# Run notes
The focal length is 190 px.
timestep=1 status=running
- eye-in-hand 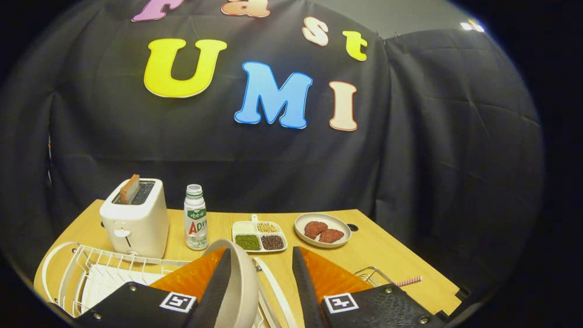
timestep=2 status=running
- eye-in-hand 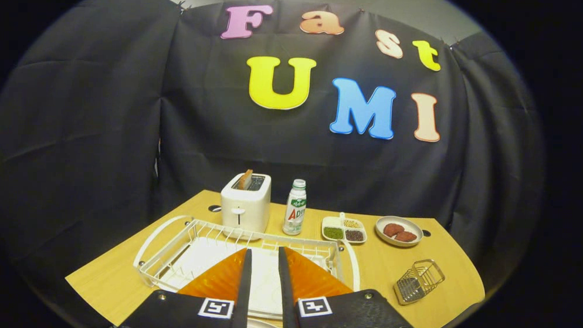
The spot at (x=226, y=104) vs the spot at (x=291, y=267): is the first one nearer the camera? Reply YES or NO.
NO.
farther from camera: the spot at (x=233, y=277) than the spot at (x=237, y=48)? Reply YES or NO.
NO.
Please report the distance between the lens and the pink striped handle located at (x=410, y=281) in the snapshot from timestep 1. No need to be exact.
33 centimetres.
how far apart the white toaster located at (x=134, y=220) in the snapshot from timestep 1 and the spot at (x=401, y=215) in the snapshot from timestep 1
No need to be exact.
117 centimetres.
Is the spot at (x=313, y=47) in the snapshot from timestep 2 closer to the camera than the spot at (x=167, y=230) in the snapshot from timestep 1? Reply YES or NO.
NO.
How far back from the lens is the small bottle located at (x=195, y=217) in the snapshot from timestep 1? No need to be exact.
36 centimetres.
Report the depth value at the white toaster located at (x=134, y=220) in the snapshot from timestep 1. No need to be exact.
24 centimetres.
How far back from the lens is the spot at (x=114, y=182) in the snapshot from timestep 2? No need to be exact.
55 centimetres.
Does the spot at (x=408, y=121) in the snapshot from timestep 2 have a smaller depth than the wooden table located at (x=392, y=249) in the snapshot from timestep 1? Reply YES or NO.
NO.
